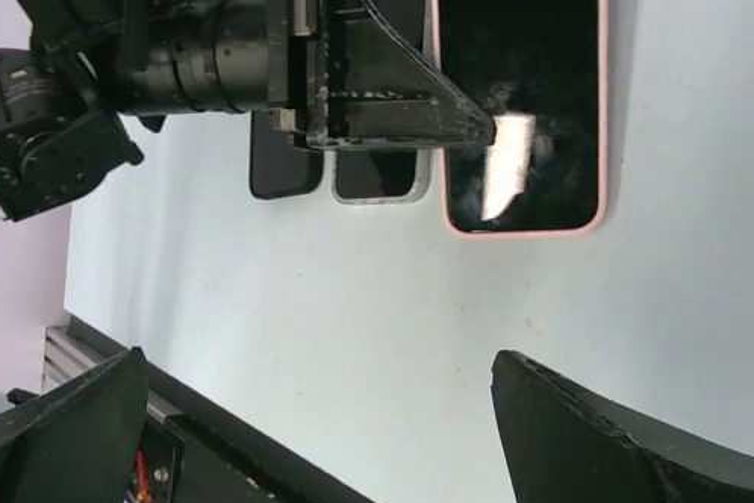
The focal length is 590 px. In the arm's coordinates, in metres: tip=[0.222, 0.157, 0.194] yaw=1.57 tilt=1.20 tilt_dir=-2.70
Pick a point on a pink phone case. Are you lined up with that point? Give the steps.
Pink phone case: pixel (606, 26)
Going straight down, the gripper lands at: (616, 358)
Error right in the picture ≈ 0.011 m
Error up in the picture ≈ 0.147 m
Picture right, in the arm's axes = (cos(yaw), sin(yaw)) = (cos(1.57), sin(1.57)) = (0.001, 1.000)
Picture up, in the arm's axes = (-sin(yaw), cos(yaw)) = (-1.000, 0.001)
Move = error right × picture right + error up × picture up = 0.011 × (0.001, 1.000) + 0.147 × (-1.000, 0.001) = (-0.147, 0.011) m
Goal = tip + move = (0.222, 0.157) + (-0.147, 0.011) = (0.075, 0.168) m
Distance to move = √((-0.147)² + 0.011²) = 0.147 m
Lined up (within 0.02 m)? 0.147 ≥ 0.02, so no
